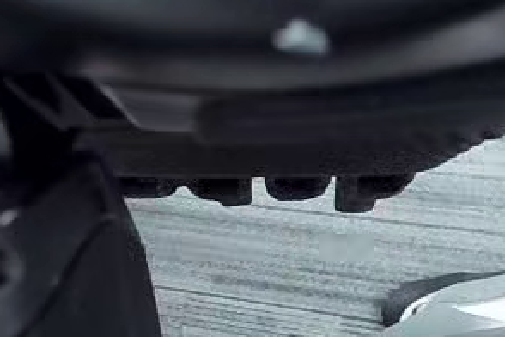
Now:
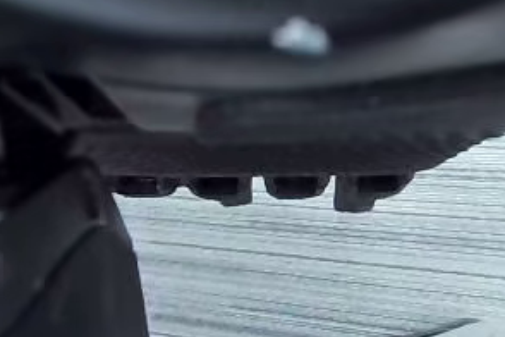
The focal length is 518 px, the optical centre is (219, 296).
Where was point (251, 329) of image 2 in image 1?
[322, 293]
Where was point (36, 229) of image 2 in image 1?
on the gripper
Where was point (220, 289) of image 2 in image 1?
[288, 252]
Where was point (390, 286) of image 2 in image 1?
[470, 250]
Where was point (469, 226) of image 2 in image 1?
out of view
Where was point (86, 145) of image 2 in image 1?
on the gripper
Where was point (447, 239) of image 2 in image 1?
out of view
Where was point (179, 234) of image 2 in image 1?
hidden
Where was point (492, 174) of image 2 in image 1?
out of view
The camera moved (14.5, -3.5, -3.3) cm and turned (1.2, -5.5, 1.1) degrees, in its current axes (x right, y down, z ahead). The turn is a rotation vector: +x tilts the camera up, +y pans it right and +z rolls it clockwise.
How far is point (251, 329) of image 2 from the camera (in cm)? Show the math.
Same point in image 1: (322, 293)
Lens distortion: small
Corrected for the turn = (322, 293) rotated by (-1.2, 5.5, -1.1) degrees = (375, 301)
Disparity in x = 375 - 251 = 124 px
Pixels from centre = 375 - 219 = 156 px
Depth = (focal length * move right - pixels from centre * move ahead) / disparity = (518 * 14.5 - 156 * (-3.3)) / 124 = (7511 - (-514.8)) / 124 = 8025.8 / 124 = 64.7 cm
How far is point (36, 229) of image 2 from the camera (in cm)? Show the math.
Same point in image 1: it moves with the camera, so can't triangulate
Depth ≈ 4.8 cm
